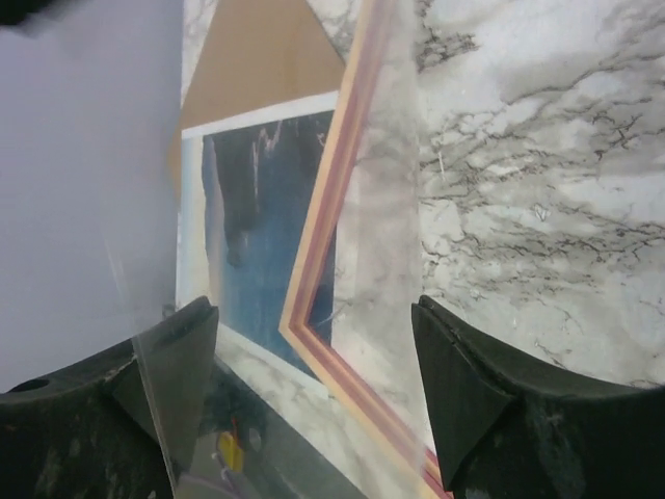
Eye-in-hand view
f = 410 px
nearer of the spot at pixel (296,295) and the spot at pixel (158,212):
spot at pixel (296,295)
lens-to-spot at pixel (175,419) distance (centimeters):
10
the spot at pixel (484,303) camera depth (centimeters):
27
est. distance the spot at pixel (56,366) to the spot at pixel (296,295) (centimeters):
54
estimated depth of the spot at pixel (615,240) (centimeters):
21
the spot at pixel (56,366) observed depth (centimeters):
69
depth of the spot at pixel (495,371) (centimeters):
8
